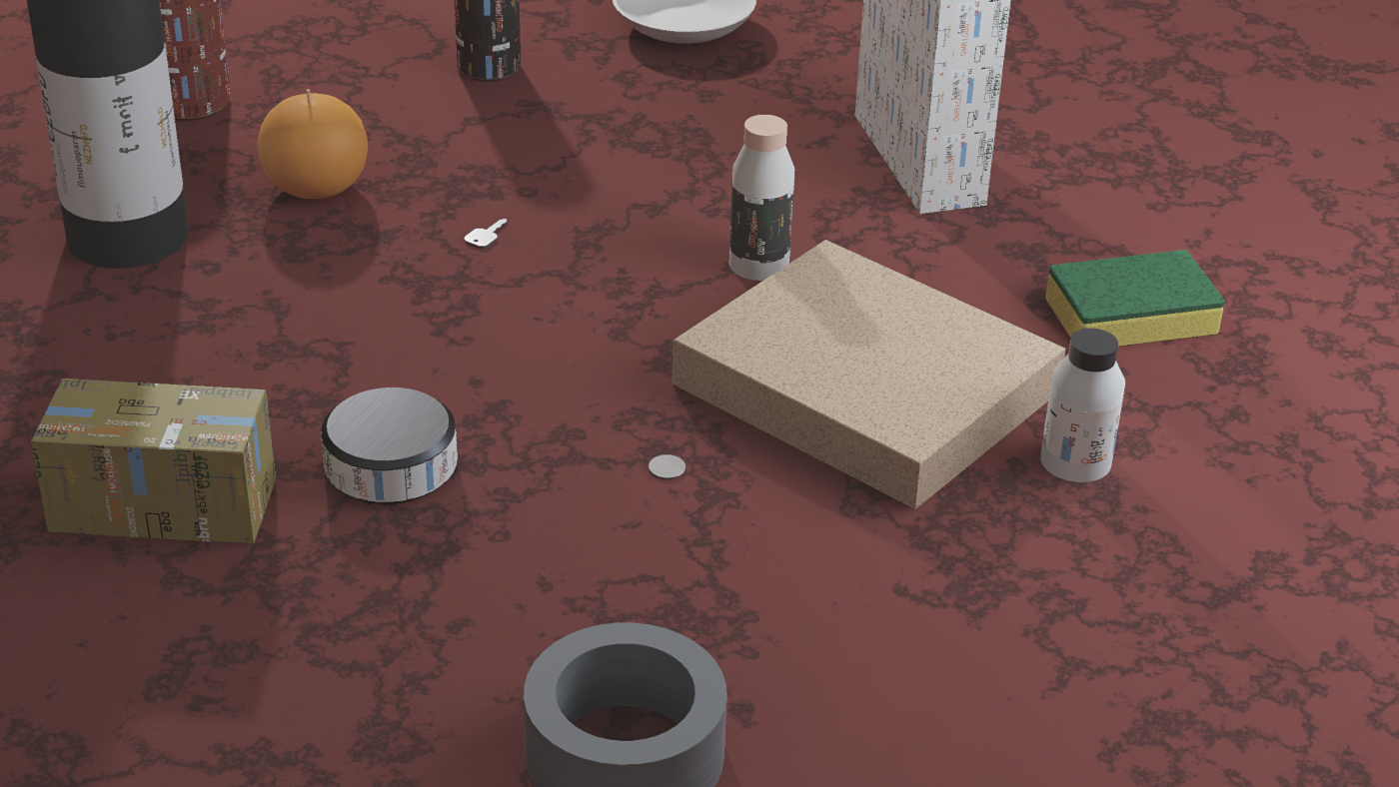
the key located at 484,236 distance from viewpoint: 5.5 ft
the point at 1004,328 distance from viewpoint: 5.0 ft
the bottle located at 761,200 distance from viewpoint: 5.3 ft
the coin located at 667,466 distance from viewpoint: 4.8 ft
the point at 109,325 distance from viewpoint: 5.2 ft
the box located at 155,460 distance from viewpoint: 4.5 ft
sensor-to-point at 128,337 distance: 5.1 ft
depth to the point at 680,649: 4.1 ft
